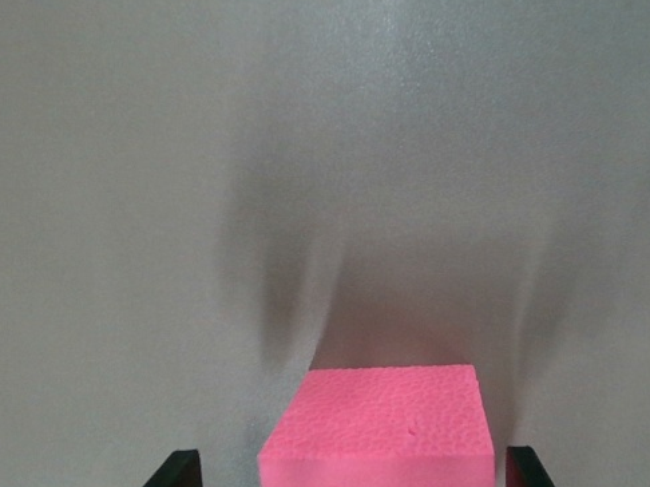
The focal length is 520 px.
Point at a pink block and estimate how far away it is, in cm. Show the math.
Location: (377, 460)
Edge pixels: (261, 476), (494, 476)
Size in pixels = 494 − 261 = 233 px
Actual size ≈ 5.7 cm
Depth = focal length × actual size ÷ size in pixels = 520 × 5.7 ÷ 233 = 12.7 cm
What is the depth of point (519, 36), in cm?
16.4
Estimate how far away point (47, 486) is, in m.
0.206
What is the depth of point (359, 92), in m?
0.171
